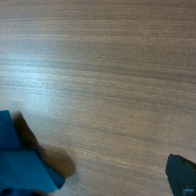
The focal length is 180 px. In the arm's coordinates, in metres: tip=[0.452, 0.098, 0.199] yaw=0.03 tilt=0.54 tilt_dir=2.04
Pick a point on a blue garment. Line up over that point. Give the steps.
Blue garment: pixel (6, 152)
Spot straight below the gripper: (116, 124)
Error right in the picture ≈ -0.191 m
Error up in the picture ≈ -0.052 m
Picture right, in the arm's axes = (cos(yaw), sin(yaw)) = (cos(0.03), sin(0.03)) = (1.000, 0.030)
Picture up, in the arm's axes = (-sin(yaw), cos(yaw)) = (-0.030, 1.000)
Move = error right × picture right + error up × picture up = -0.191 × (1.000, 0.030) + (-0.052) × (-0.030, 1.000) = (-0.189, -0.058) m
New position = tip + move = (0.452, 0.098) + (-0.189, -0.058) = (0.263, 0.040) m
Length of the move = √((-0.189)² + (-0.058)²) = 0.198 m
Already lined up (within 0.02 m)? 0.198 ≥ 0.02, so no
